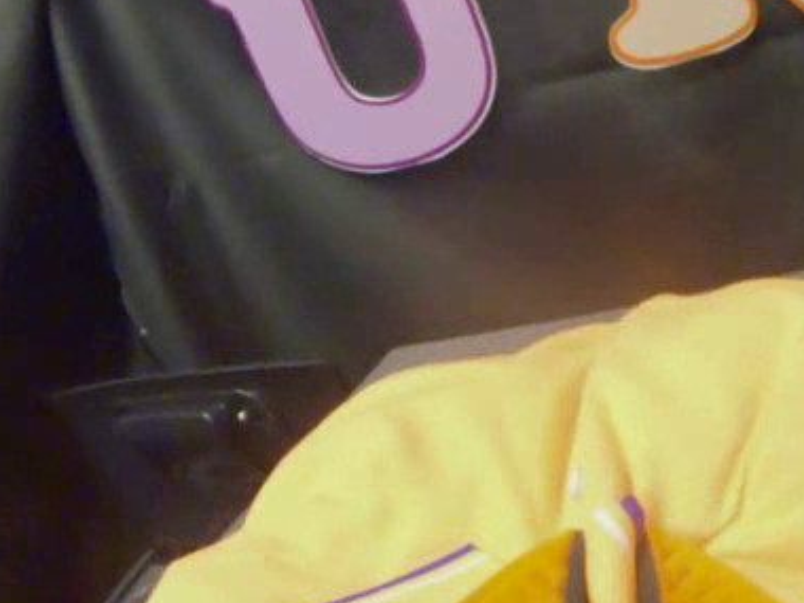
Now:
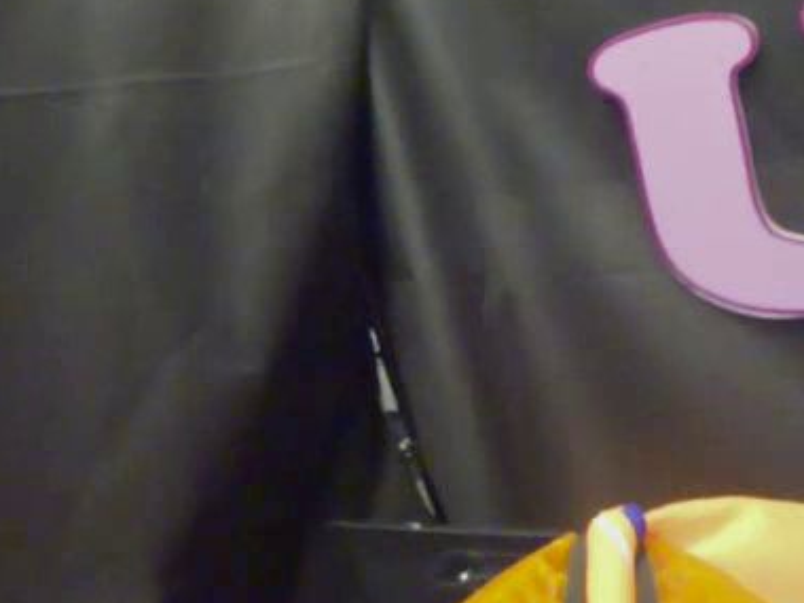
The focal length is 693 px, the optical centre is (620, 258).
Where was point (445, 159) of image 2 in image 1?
[123, 89]
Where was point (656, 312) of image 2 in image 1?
[301, 180]
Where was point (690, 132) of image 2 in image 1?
[280, 28]
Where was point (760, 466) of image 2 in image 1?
[405, 292]
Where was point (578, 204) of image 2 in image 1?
[220, 104]
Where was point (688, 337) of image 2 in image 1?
[328, 197]
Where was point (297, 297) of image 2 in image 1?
[26, 225]
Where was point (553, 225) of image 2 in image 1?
[208, 125]
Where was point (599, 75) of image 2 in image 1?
out of view
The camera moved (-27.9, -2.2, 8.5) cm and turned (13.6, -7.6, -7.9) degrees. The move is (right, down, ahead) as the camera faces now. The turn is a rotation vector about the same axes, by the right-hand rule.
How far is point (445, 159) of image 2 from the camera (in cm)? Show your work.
Match in image 1: (123, 89)
Lens distortion: too large to triangulate
Depth by eye ~ 63.6 cm
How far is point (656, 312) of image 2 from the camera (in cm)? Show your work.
Match in image 1: (301, 180)
Lens distortion: too large to triangulate
Depth by eye ~ 62.2 cm
